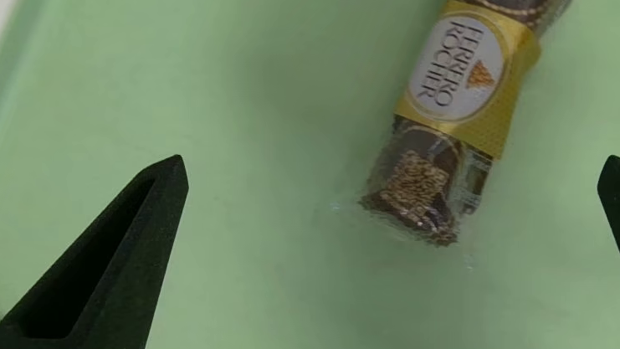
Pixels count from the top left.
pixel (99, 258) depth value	0.090 m.
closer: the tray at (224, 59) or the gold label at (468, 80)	The gold label.
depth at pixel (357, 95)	0.221 m.
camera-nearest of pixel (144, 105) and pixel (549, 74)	Pixel (549, 74).
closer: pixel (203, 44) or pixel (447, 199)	Pixel (447, 199).
